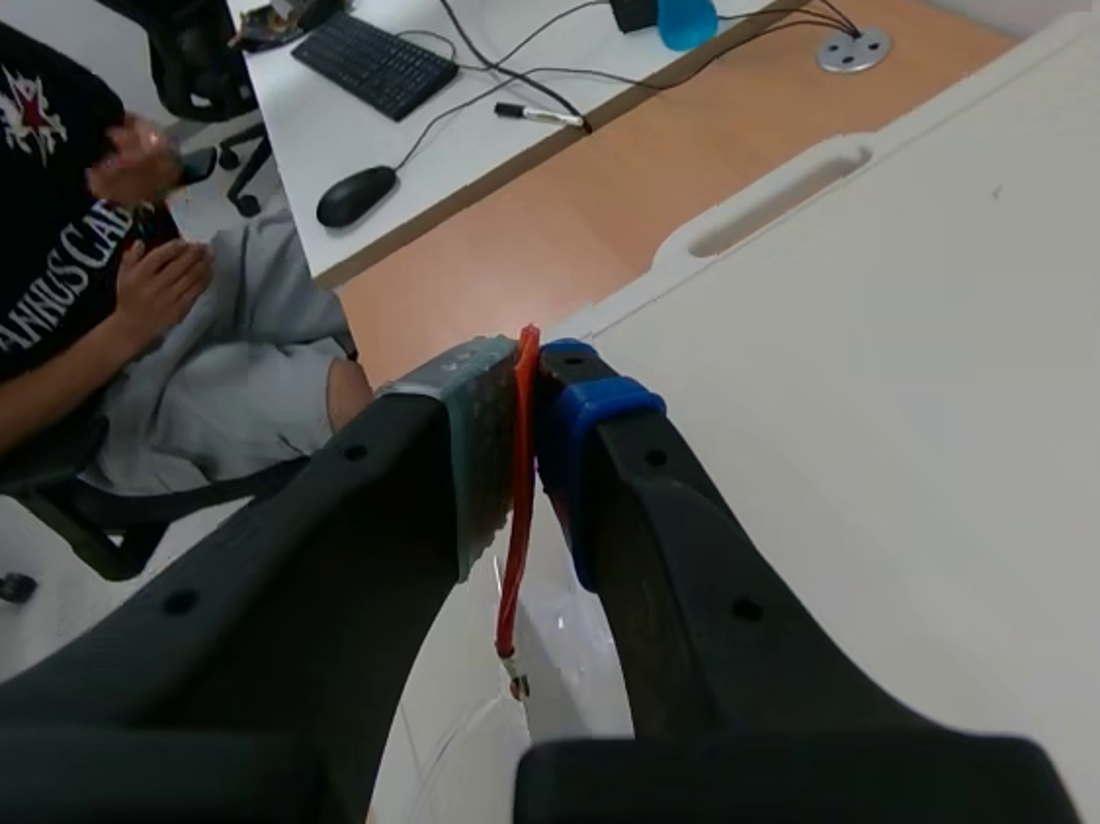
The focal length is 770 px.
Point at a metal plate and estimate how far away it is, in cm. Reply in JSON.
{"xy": [841, 53], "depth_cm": 79.0}
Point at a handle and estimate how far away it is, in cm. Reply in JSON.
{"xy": [837, 159], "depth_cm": 39.3}
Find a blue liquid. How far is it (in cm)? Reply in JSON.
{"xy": [684, 8], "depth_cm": 85.6}
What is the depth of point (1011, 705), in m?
0.23
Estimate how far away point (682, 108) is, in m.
0.82
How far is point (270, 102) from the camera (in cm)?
116.8
